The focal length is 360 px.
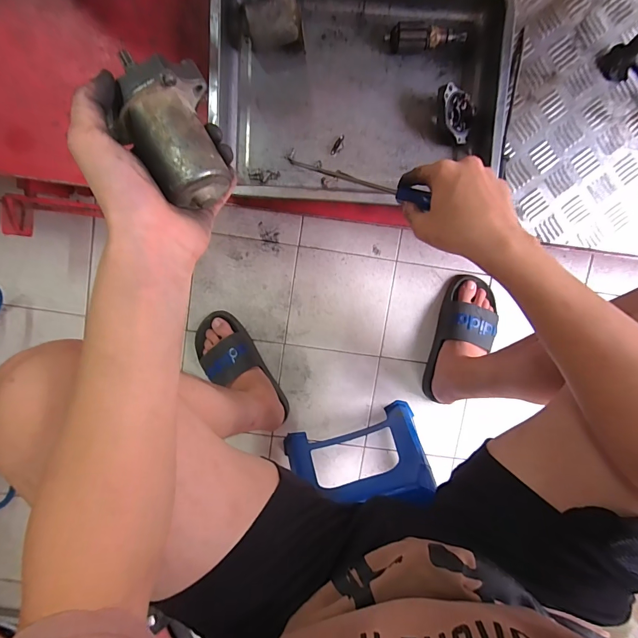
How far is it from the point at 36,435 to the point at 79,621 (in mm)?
122

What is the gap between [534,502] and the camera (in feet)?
1.203

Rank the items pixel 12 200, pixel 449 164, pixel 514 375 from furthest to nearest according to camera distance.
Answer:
pixel 12 200 > pixel 514 375 > pixel 449 164

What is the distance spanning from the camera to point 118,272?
8.63 inches

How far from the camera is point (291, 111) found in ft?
1.706

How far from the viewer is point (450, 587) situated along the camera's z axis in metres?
0.334

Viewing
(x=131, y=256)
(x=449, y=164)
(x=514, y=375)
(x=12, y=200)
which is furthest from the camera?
(x=12, y=200)

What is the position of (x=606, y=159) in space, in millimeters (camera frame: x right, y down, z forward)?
(431, -240, 546)

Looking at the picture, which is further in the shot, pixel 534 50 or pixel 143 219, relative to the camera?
pixel 534 50

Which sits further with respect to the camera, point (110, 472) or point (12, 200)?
point (12, 200)

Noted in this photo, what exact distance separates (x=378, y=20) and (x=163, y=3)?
0.983ft

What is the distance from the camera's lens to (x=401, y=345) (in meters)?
0.756

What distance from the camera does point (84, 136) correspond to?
0.216 metres

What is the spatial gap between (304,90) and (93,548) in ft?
1.853

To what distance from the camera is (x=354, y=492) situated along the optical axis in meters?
0.569

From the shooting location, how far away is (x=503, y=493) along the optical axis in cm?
39.4

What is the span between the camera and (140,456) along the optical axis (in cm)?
24.1

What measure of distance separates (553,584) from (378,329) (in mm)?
476

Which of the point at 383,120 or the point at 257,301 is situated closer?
the point at 383,120

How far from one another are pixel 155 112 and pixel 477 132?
1.469 feet

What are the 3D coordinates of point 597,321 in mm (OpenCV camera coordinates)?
(207, 2, 271)

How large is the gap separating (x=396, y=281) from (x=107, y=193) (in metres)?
0.596

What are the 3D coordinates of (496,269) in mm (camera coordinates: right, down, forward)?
(146, -41, 300)
